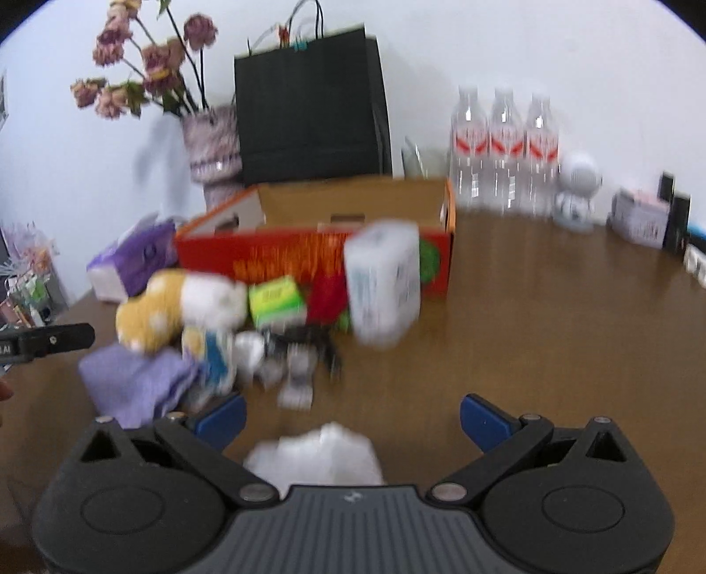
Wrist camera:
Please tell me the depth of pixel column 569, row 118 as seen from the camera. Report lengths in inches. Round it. about 16in
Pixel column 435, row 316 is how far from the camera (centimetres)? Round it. about 29cm
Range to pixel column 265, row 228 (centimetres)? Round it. about 54cm
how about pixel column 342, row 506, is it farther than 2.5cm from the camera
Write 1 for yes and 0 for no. 1
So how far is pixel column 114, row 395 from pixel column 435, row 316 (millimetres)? about 299mm
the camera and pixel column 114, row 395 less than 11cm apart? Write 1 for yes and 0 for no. 0
